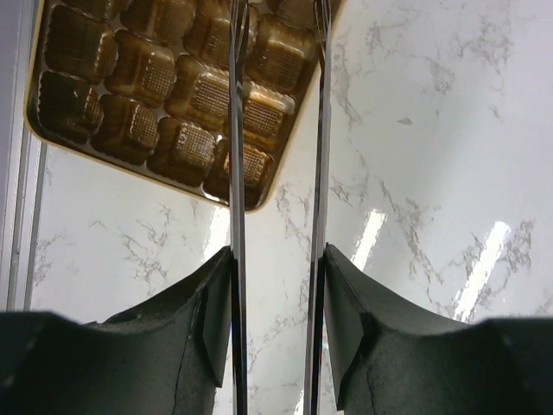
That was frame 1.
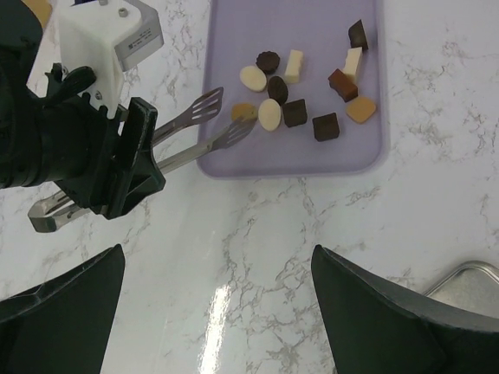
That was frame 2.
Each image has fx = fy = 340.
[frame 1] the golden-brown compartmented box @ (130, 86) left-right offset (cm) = 11 left
